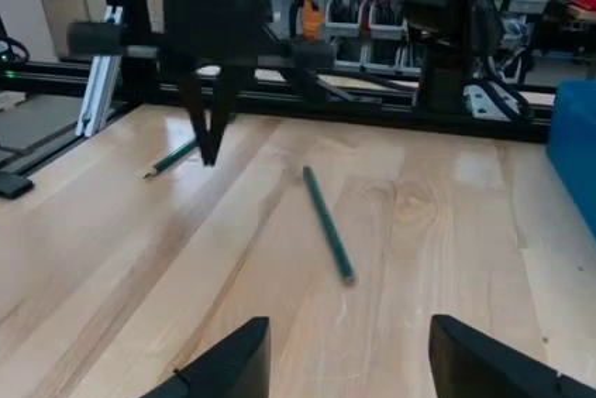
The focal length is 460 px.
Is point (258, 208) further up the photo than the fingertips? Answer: yes
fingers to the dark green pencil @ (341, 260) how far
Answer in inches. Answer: 7.9 in
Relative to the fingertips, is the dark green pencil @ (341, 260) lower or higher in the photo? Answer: higher
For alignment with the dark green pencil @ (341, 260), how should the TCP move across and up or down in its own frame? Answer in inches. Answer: right: 0.5 in; down: 2.2 in
